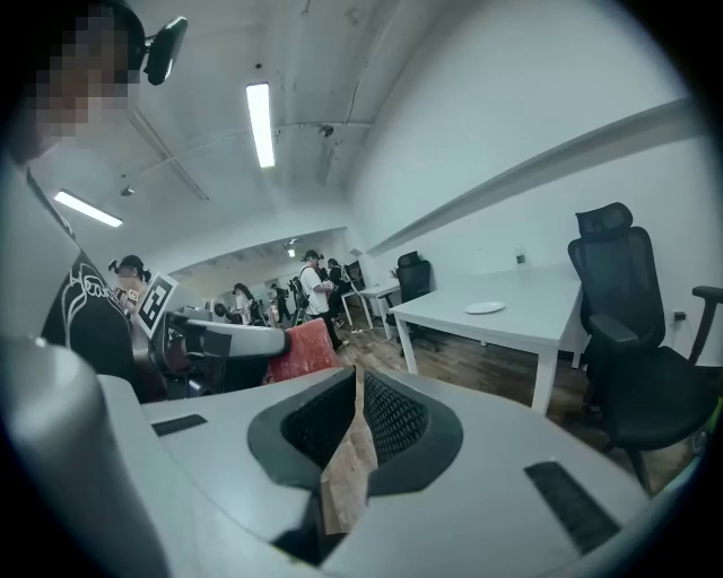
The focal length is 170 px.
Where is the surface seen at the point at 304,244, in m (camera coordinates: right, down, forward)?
(-1.812, -1.342, 5.180)

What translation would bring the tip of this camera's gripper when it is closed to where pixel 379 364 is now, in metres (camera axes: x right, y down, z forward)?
(0.209, 0.846, 1.766)

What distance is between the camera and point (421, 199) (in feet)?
5.38

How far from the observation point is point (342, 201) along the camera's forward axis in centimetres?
333.5

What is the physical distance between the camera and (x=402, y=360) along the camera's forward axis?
1777 millimetres

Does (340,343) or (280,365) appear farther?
(340,343)

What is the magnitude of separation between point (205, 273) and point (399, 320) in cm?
640.6

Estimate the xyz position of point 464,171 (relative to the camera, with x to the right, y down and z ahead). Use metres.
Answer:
(0.830, -0.931, 1.094)

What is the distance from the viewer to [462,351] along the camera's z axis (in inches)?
59.29

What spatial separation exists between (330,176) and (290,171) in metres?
0.76

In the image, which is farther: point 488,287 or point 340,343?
point 340,343

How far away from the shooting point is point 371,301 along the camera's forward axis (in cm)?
363.9

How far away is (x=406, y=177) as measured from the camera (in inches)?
68.18

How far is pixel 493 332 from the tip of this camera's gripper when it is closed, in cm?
57.9

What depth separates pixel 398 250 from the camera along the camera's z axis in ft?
8.50

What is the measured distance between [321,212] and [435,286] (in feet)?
8.31

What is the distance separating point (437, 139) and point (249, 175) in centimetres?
308.4

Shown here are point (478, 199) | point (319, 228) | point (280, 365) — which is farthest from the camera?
point (319, 228)

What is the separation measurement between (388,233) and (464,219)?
118.7 cm

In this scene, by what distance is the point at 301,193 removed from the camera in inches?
119.97

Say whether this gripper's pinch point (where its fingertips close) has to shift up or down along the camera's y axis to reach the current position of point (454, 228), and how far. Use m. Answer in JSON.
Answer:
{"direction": "up", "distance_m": 0.638}

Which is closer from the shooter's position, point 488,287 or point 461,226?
point 488,287

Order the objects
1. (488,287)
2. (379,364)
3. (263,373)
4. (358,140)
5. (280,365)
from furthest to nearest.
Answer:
(358,140), (379,364), (488,287), (263,373), (280,365)

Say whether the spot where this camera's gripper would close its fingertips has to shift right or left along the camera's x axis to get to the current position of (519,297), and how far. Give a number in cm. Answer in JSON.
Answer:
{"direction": "right", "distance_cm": 72.6}

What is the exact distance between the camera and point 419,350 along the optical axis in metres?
1.81

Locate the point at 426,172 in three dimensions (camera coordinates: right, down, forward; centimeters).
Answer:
(64.4, -114.0, 145.2)

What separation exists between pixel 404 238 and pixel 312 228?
1.80m
